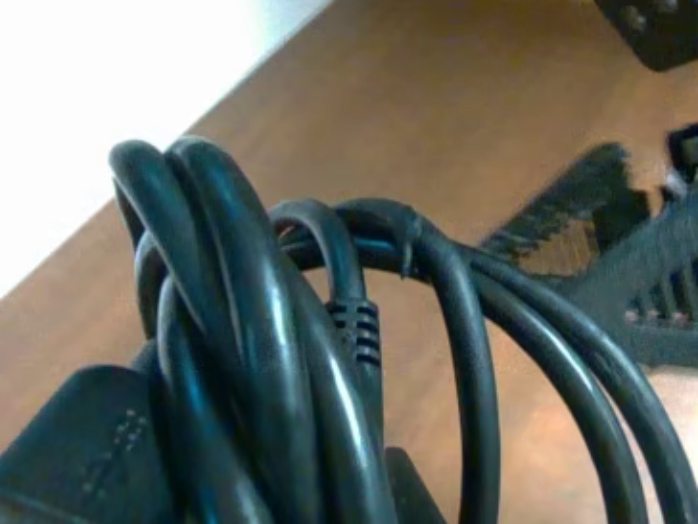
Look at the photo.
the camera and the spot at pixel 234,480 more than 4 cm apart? yes
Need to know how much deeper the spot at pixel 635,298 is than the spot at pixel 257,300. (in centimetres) 5.9 cm
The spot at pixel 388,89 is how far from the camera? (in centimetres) 72.8 cm
